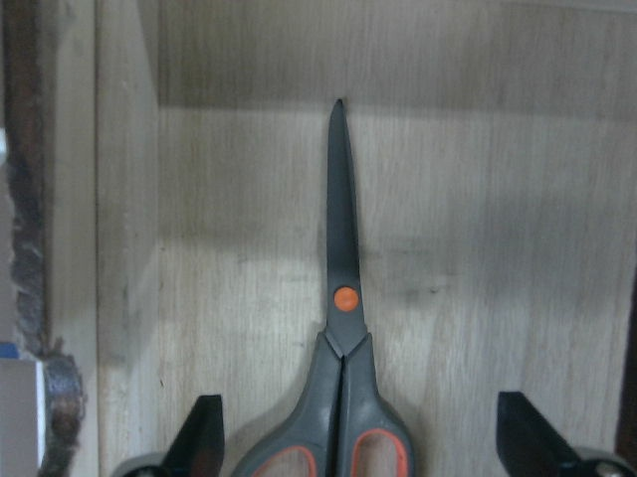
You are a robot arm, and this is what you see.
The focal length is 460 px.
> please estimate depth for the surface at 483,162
19.7 cm
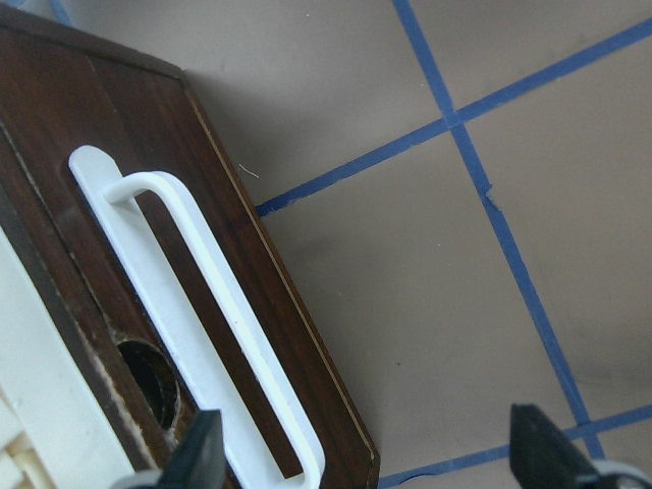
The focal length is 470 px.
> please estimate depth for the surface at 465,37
31.6 cm
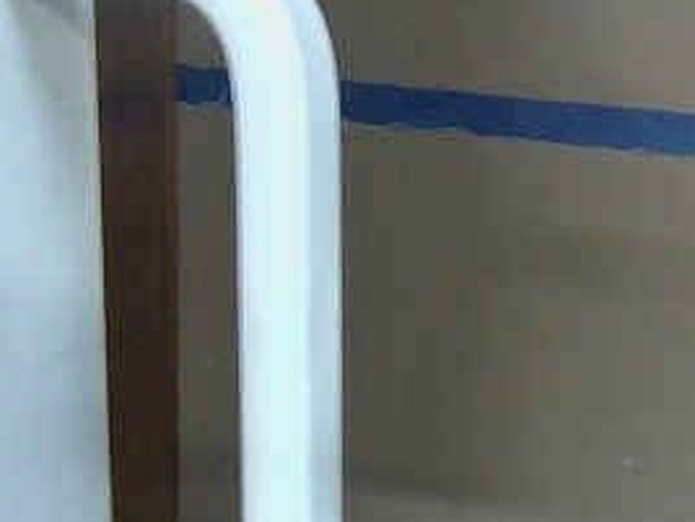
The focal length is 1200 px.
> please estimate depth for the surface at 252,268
13.7 cm
